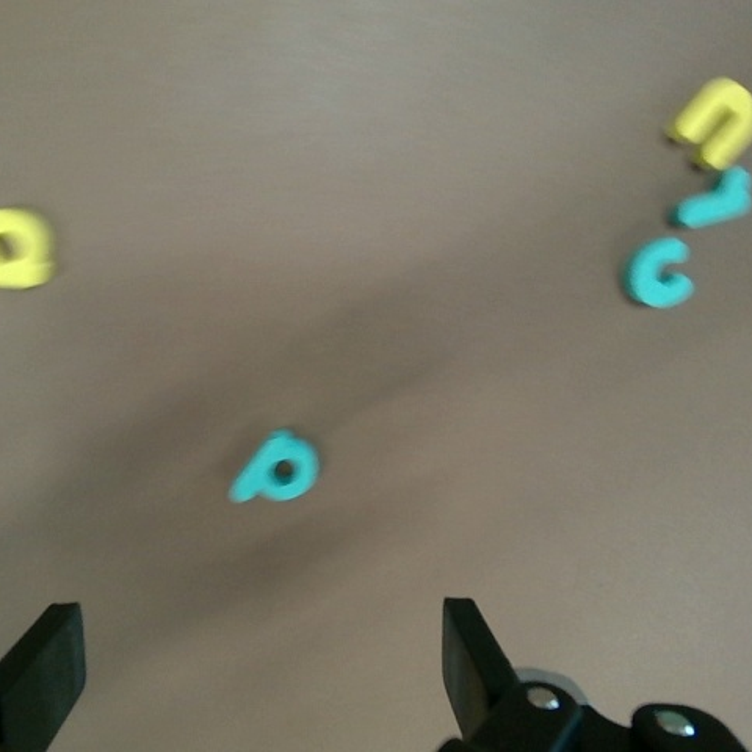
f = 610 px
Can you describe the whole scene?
Several yellow and blue toy letters are scattered on a plain brownish-grey surface. Black gripper parts show at the bottom corners, and soft shadows fall across the surface.
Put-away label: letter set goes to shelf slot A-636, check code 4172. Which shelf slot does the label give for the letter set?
The letter set goes to shelf slot A-636.
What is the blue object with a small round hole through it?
A toy letter
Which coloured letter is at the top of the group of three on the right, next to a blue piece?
The yellow one
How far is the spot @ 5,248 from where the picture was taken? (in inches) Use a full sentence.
Seen from the camera, the spot @ 5,248 lies at a depth of 8.2 in.
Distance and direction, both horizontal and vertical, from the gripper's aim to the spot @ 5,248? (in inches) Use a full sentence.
The lateral and vertical move bringing the gripper in line with the spot @ 5,248 is 3.6 in left and 4.1 in up.
